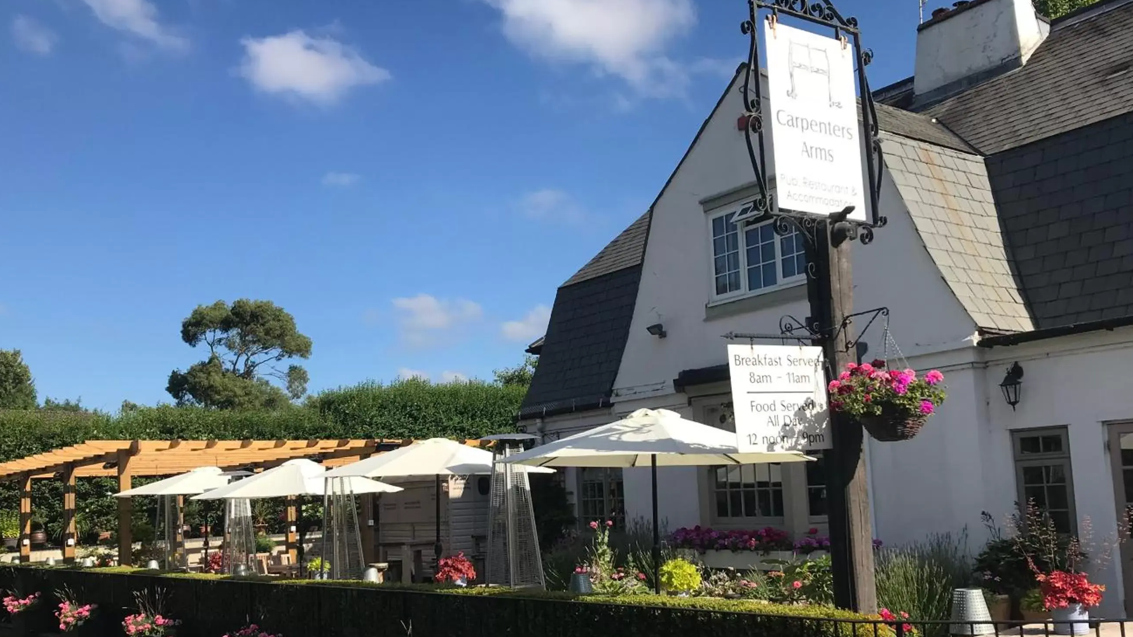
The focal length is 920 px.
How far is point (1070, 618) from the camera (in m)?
5.72
